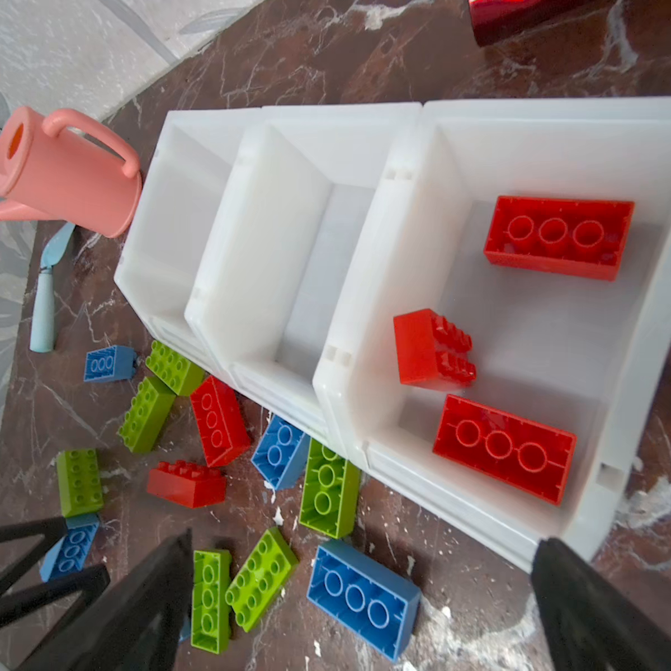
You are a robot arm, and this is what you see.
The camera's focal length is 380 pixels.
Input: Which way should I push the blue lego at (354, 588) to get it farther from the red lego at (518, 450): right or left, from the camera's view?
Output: left
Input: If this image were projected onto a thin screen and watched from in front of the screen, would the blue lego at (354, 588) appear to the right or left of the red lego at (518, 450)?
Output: left
